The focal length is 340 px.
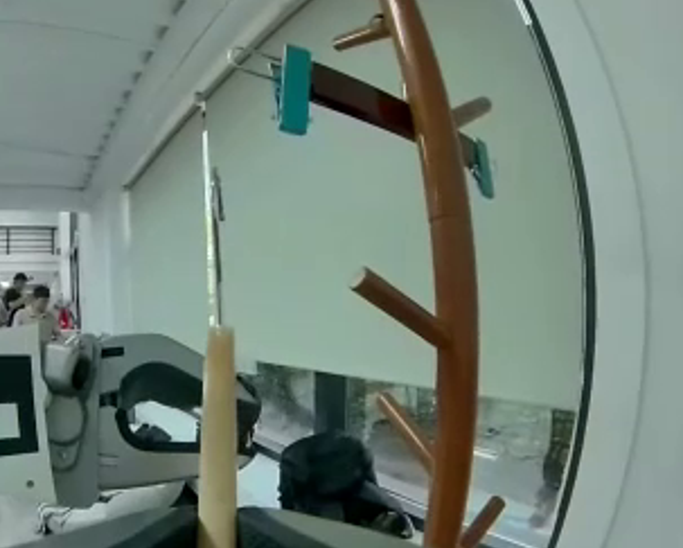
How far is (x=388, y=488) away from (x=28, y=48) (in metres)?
3.076

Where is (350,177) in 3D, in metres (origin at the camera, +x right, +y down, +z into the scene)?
(0.041, -0.353, 1.299)

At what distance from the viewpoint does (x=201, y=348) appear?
201.8cm

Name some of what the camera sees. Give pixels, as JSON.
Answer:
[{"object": "hanger", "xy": [213, 499]}]

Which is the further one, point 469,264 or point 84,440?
point 469,264

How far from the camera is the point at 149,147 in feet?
8.107

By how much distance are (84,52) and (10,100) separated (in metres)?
0.811

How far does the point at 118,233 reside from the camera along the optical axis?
3089mm

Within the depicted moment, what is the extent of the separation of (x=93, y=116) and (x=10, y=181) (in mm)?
1793

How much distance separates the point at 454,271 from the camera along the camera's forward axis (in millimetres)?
268

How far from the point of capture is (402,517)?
1.037 metres

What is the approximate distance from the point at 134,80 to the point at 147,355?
2749mm

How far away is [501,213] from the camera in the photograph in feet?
3.183

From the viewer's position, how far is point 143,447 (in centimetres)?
15.4

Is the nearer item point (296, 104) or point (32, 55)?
point (296, 104)

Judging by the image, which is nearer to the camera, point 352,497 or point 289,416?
point 352,497

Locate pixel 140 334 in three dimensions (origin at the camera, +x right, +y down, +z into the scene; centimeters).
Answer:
(-12.6, 3.6, 18.8)

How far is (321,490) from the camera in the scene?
1014 millimetres
